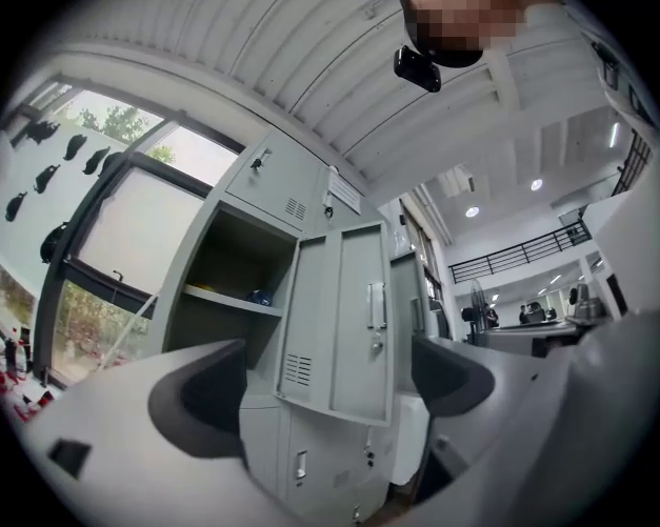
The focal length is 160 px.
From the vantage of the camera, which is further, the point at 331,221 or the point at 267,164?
the point at 331,221

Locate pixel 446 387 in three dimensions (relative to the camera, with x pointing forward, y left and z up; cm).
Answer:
(4.4, -4.5, -4.9)

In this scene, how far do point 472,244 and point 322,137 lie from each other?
20.733 ft

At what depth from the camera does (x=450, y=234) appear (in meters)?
5.230

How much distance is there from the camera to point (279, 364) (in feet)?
1.065

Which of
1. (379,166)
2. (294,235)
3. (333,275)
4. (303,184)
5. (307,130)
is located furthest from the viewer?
(379,166)

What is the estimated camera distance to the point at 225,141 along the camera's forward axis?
1135mm

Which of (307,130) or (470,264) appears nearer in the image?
(307,130)

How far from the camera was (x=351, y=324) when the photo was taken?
12.01 inches

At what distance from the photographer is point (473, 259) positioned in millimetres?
4577

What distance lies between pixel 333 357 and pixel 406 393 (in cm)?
24.8

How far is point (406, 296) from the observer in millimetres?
442

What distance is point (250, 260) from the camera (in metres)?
0.665

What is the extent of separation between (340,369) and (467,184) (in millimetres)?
5879

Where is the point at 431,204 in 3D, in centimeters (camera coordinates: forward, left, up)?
(447.4, -327.3, 192.9)

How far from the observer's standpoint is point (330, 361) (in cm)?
27.9

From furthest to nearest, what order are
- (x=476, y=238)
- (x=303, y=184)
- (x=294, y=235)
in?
(x=476, y=238)
(x=303, y=184)
(x=294, y=235)

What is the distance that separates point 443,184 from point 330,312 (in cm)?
547.2

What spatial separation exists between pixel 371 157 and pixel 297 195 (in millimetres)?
1568

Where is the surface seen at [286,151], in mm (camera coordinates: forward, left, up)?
(554, 175, 450)

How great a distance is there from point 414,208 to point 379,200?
3.548 metres

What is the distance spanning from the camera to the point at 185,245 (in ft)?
0.877
